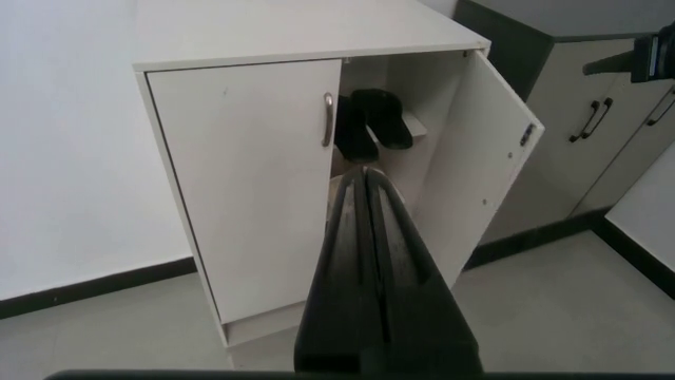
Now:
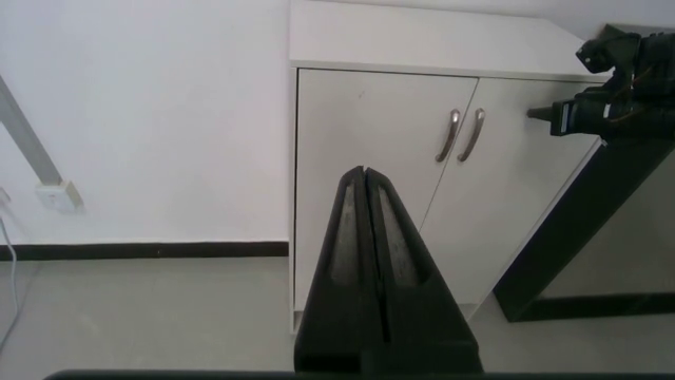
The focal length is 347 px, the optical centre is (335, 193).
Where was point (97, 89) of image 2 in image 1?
out of view
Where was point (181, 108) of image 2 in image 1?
[40, 133]
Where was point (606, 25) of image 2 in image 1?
[460, 1]
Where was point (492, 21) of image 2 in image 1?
[356, 2]
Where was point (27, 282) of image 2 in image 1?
out of view
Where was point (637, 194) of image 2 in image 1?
hidden
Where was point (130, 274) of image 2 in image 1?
[24, 332]
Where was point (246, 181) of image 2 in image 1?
[142, 200]
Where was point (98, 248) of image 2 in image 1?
out of view
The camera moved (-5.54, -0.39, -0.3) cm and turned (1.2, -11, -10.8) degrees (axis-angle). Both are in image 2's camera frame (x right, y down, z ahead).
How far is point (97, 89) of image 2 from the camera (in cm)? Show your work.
Match in image 1: out of view, so can't triangulate
Depth ≈ 64.4 cm
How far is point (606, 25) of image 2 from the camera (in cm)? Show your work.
Match in image 1: (460, 1)
Lens distortion: small
Without the rotation = (460, 1) rotated by (-1.2, 11, 10.8) degrees = (578, 27)
Disparity in x = 578 - 606 = -28 px
Pixels from centre = 578 - 335 = 243 px
Depth = (focal length · move right - pixels from centre · move ahead) / disparity = (347 · (-5.54) - 243 · (-0.3)) / (-28) = (-1922.38 - (-72.9)) / (-28) = -1849.48 / (-28) = 66.1 cm
